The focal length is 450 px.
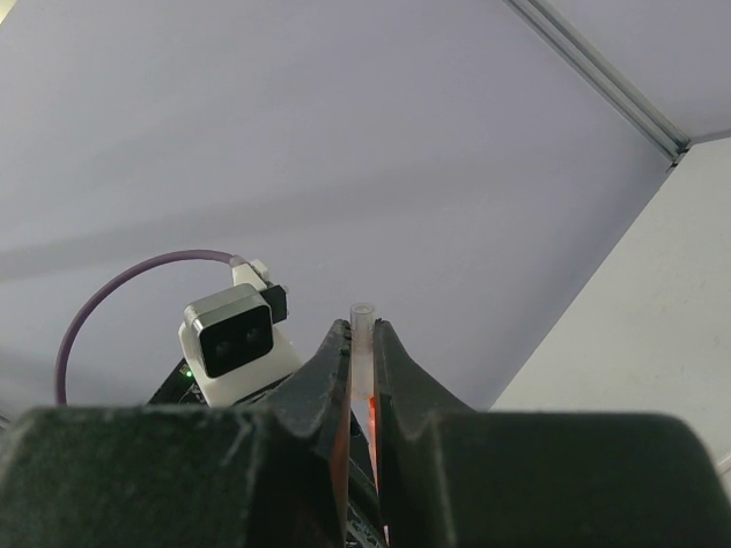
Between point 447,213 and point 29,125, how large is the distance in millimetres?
633

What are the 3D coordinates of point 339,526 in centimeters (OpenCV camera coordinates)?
(-0.4, 4.2, 7.4)

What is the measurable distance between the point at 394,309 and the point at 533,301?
246mm

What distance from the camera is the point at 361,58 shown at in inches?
27.30

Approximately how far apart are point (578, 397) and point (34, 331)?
0.784 meters

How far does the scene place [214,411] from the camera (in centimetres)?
3.5

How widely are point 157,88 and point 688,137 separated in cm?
84.0

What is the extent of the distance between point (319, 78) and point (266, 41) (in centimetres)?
9.3

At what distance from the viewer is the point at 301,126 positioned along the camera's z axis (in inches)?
27.32

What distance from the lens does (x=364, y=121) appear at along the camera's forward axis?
706mm

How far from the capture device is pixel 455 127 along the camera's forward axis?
0.725 metres

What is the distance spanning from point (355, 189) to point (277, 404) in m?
0.656

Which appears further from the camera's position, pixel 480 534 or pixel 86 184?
pixel 86 184

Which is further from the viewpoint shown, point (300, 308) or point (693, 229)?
point (300, 308)

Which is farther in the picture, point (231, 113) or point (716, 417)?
point (231, 113)

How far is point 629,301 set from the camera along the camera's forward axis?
595 millimetres

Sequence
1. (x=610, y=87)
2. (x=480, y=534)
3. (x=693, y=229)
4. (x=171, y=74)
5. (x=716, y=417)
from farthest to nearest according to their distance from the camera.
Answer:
(x=610, y=87)
(x=171, y=74)
(x=693, y=229)
(x=716, y=417)
(x=480, y=534)

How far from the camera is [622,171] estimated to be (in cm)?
77.1

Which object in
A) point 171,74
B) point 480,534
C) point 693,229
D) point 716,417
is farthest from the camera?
point 171,74

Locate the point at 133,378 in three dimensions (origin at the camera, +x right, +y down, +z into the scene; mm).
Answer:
(-367, 165, 708)

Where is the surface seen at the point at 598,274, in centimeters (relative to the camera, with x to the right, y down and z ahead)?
(36.1, 0.1, 69.1)

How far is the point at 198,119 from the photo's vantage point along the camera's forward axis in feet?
2.208

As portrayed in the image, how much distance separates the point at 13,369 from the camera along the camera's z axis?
681 mm
